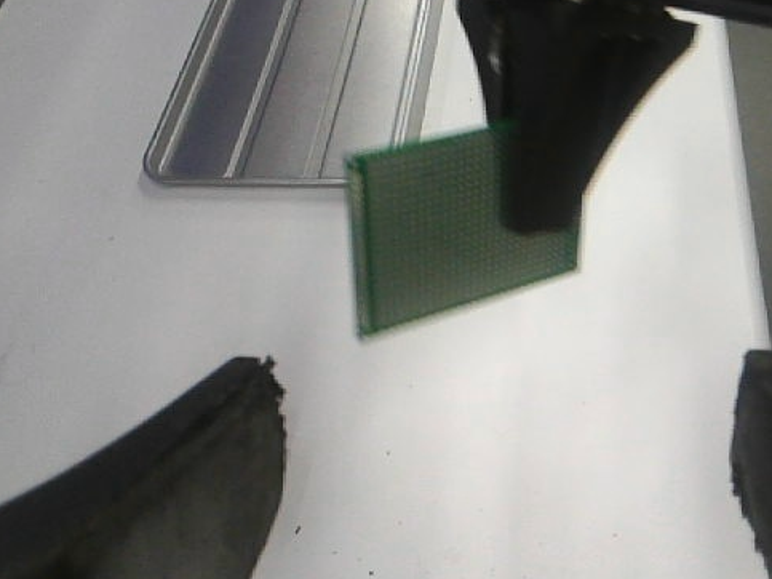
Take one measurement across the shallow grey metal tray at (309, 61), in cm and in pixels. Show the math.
Actual span ≈ 15.3 cm
Opposite edges: (197, 35), (427, 76)
Span in the image = √((427 - 197)² + (76 - 35)²) = 234 px
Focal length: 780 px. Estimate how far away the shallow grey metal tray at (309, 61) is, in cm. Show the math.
Depth = focal length × actual span / span in the image = 780 × 15.3 / 234 = 51.0 cm
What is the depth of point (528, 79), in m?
0.213
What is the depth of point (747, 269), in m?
0.378
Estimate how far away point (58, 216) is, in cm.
43.5
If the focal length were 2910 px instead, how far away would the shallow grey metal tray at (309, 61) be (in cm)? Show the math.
Depth = focal length × actual span / span in the image = 2910 × 15.3 / 234 = 190.3 cm
